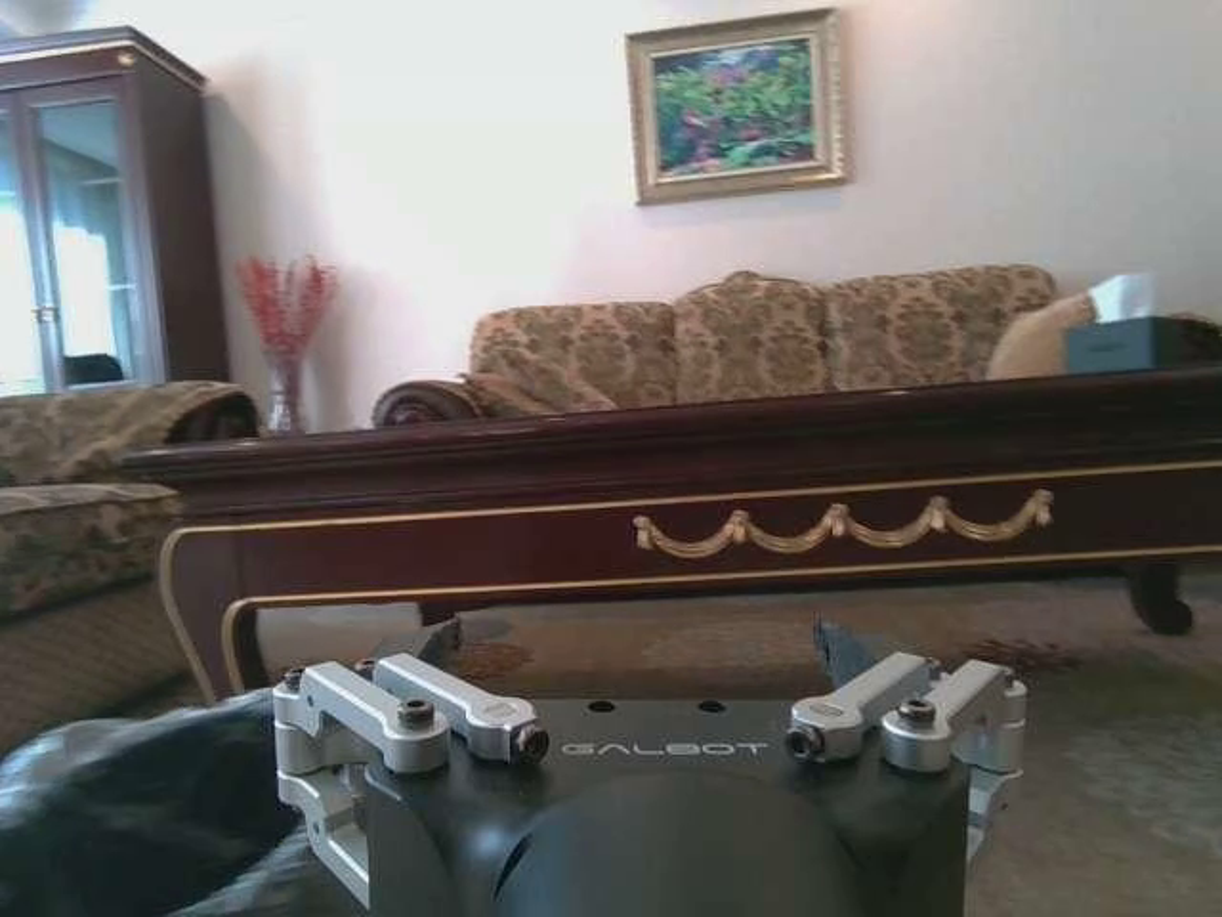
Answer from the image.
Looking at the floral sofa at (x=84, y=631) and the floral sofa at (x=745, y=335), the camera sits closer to the floral sofa at (x=84, y=631).
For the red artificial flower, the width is 28 cm.
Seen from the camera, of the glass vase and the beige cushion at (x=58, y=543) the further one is the glass vase.
